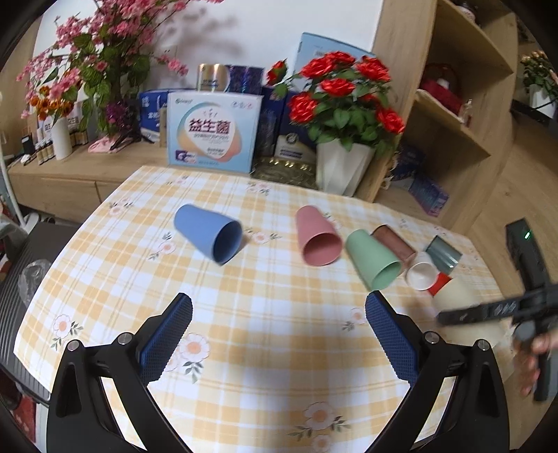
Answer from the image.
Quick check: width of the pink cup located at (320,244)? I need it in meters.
0.065 m wide.

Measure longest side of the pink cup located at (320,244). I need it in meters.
Around 0.115 m, longest side.

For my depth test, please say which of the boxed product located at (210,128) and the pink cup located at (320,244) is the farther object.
It's the boxed product.

